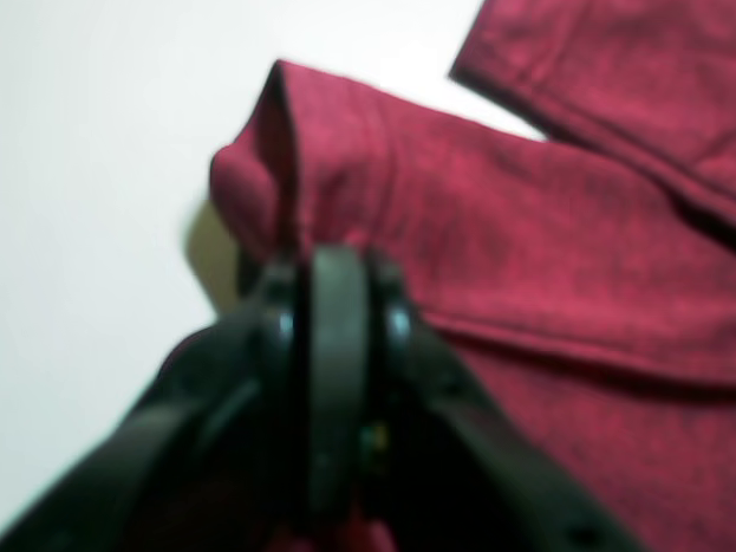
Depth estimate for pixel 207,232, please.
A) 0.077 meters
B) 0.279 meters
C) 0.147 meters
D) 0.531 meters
C
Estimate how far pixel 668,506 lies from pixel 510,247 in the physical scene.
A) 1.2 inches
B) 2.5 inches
B
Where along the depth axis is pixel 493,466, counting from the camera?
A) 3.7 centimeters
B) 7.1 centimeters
B
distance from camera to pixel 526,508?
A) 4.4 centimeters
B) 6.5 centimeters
B
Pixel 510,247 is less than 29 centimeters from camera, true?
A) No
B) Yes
B
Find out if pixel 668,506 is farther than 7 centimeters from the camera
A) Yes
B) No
A
